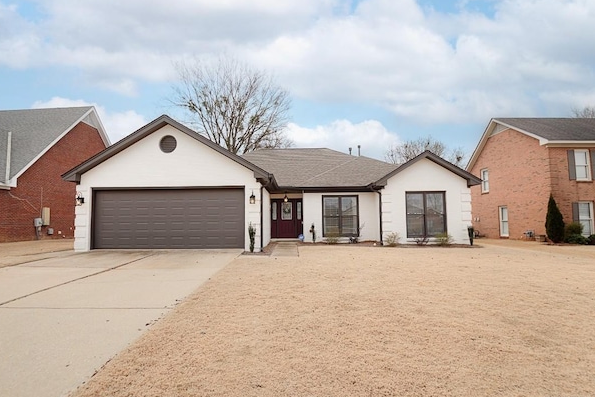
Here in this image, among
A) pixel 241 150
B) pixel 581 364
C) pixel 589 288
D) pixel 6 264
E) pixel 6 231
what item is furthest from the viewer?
pixel 241 150

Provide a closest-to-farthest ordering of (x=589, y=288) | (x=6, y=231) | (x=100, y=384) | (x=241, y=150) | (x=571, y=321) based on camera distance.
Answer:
(x=100, y=384)
(x=571, y=321)
(x=589, y=288)
(x=6, y=231)
(x=241, y=150)

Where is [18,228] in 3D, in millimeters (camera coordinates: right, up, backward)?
(-15146, -1631, -18023)

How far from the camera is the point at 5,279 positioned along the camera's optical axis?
702 centimetres

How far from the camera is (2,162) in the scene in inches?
715

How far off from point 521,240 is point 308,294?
1813 cm

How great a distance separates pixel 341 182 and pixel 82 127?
19.1m

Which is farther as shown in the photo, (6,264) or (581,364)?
(6,264)

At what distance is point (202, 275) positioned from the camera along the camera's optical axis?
750 centimetres

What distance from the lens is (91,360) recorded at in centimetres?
326

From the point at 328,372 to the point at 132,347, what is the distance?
2.09 metres

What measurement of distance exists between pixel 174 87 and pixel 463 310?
27.3 meters

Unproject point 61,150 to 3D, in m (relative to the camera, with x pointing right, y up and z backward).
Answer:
(-15.06, 3.06, -21.30)

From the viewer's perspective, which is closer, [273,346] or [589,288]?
[273,346]

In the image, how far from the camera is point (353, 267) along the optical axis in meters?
8.51

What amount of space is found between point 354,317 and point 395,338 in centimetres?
81

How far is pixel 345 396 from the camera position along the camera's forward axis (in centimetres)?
265

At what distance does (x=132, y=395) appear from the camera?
2.63 meters

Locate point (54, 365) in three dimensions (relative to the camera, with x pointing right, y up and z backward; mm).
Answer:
(-2316, -1591, -3161)

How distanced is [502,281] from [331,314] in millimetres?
4361

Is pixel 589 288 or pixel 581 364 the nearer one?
pixel 581 364

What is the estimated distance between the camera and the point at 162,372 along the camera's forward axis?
9.84 ft

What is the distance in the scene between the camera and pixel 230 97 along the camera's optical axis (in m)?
27.1
